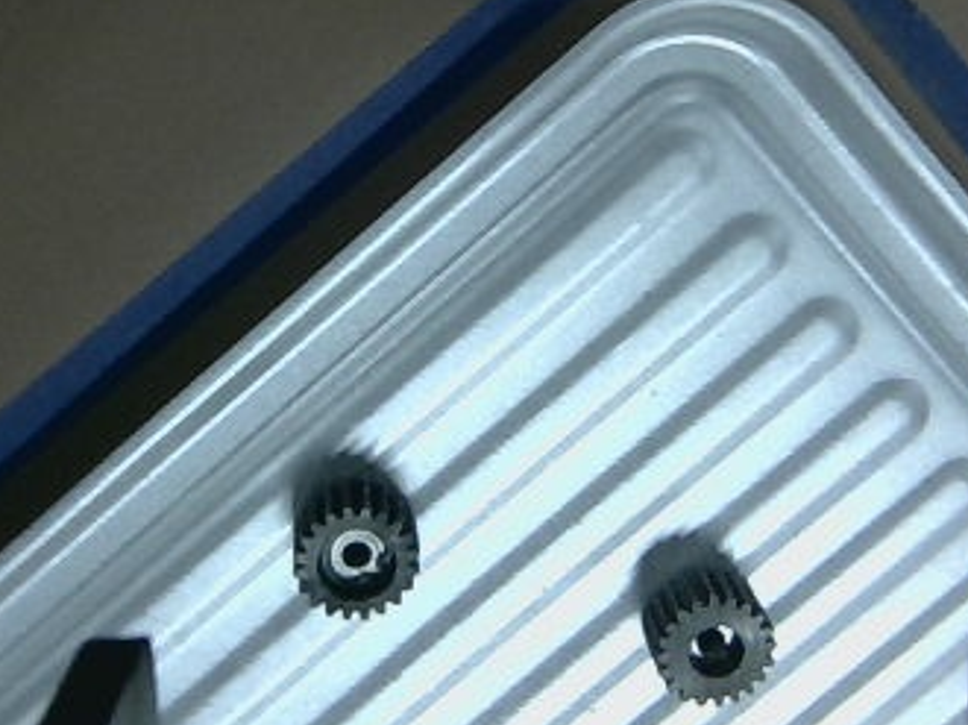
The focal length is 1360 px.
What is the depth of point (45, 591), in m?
0.241
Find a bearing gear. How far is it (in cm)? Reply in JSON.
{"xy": [353, 523], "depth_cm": 23.2}
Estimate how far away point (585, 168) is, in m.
0.237
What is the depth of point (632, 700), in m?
0.252
